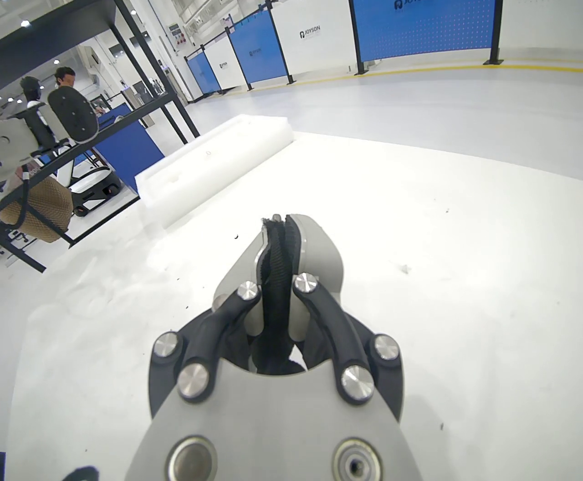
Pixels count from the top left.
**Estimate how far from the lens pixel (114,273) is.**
33 centimetres

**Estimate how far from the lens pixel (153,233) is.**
38 centimetres

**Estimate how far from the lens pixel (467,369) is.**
13 centimetres

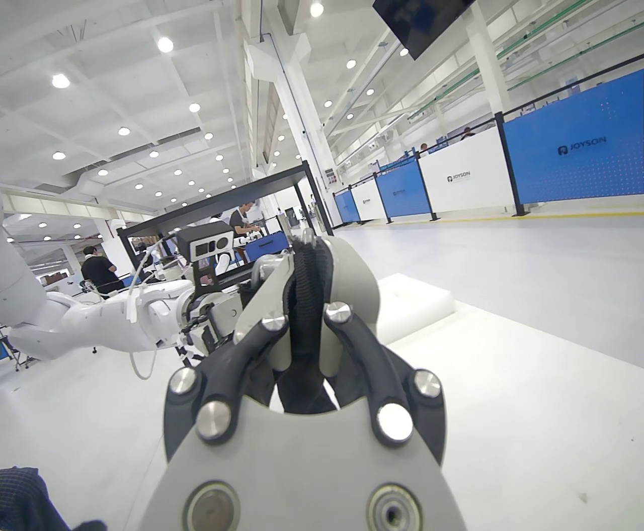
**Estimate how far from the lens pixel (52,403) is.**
207 centimetres

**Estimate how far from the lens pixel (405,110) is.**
565 centimetres

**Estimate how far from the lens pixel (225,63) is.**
423 centimetres

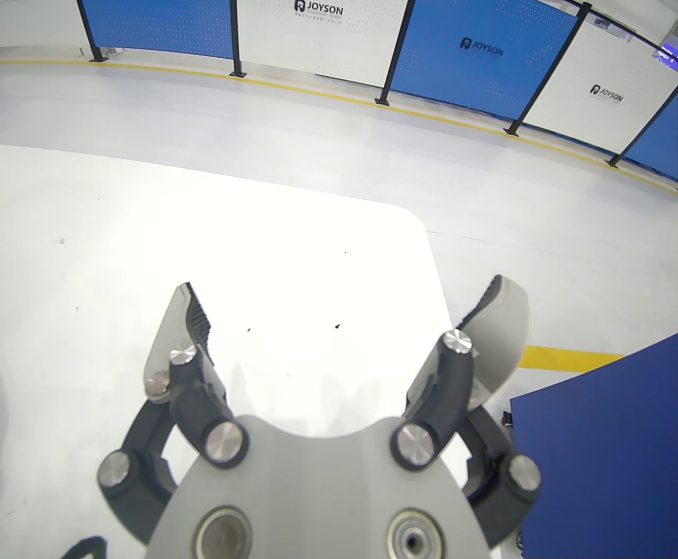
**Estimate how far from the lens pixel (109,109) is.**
166 centimetres

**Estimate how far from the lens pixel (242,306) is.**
28 centimetres

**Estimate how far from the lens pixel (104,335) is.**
23 centimetres

